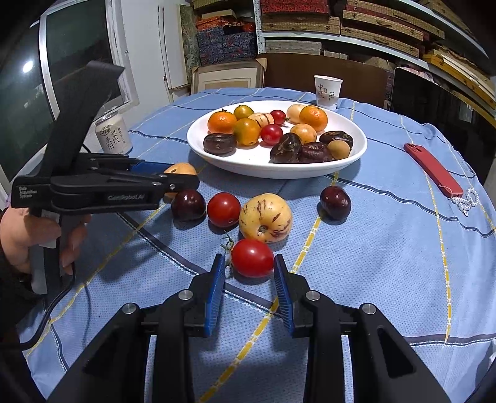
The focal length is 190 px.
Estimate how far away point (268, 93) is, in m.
0.510
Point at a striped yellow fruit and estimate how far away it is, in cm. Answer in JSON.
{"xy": [265, 217], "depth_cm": 13.4}
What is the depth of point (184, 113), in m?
0.429
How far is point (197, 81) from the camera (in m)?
1.258
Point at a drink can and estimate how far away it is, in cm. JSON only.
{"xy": [112, 133], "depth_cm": 26.5}
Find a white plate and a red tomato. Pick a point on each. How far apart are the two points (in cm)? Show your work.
White plate: at (254, 167), depth ≈ 17.0 cm
Red tomato: at (251, 257), depth ≈ 11.1 cm
Difference across the image ≈ 6.7 cm
Depth difference = 17.0 − 11.1 = 5.9 cm
Straight-line distance = √(difference across the image² + depth difference²) = √(6.7² + 5.9²) = 8.9 cm
